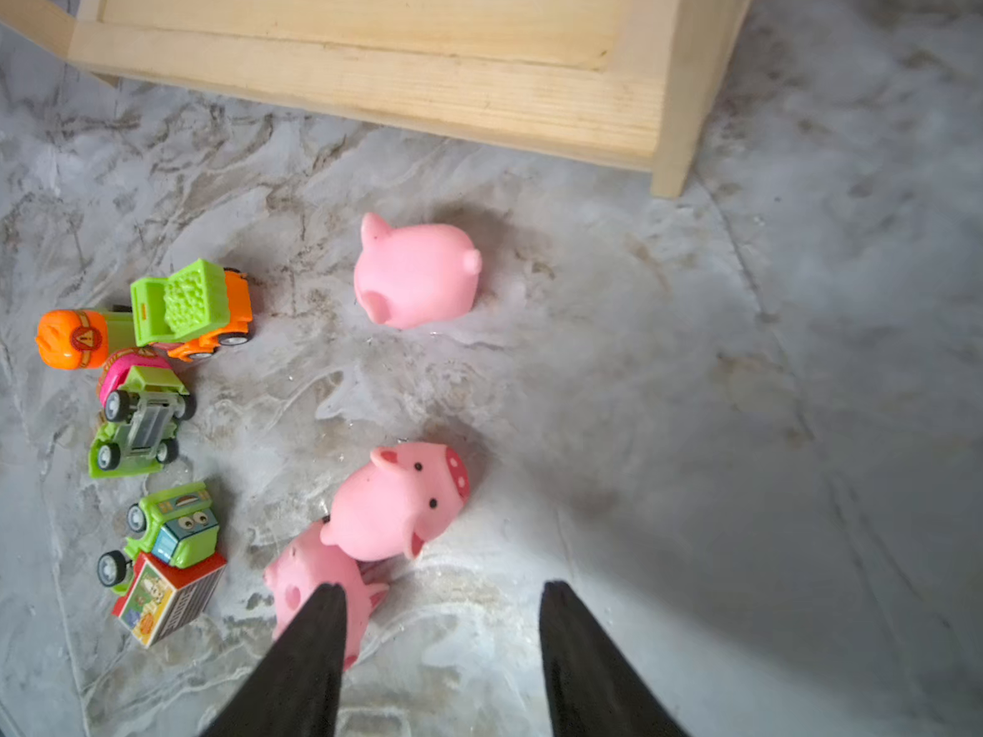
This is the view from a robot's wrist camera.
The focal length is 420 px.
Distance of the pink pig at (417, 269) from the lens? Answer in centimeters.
12.9 centimetres
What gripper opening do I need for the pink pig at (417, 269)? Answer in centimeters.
4.1 centimetres
